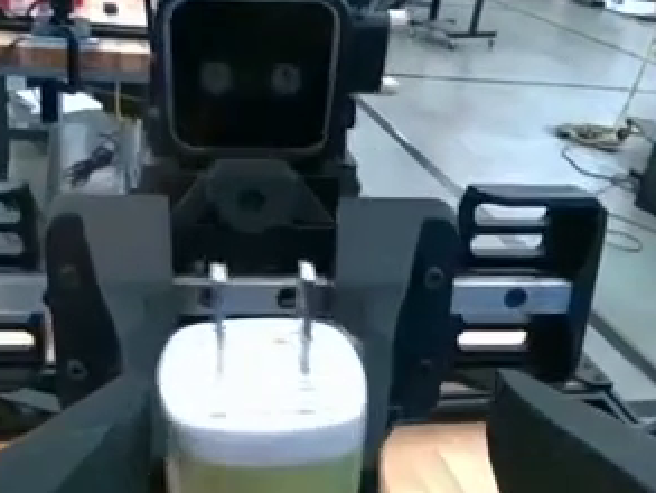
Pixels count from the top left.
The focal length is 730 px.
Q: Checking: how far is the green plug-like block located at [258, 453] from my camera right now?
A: 0.095 m
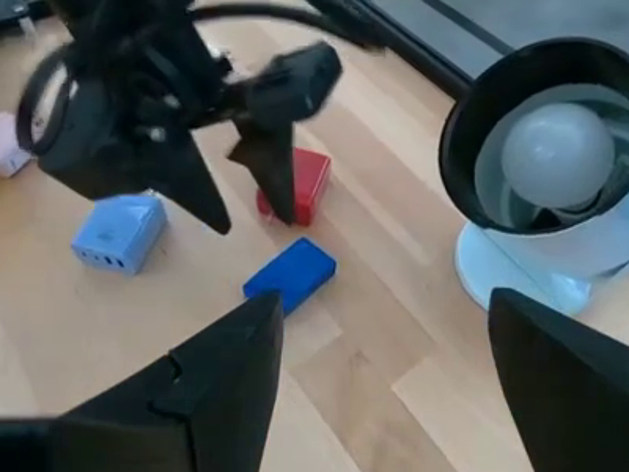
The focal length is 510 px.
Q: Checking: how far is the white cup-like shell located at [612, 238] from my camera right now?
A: 0.256 m
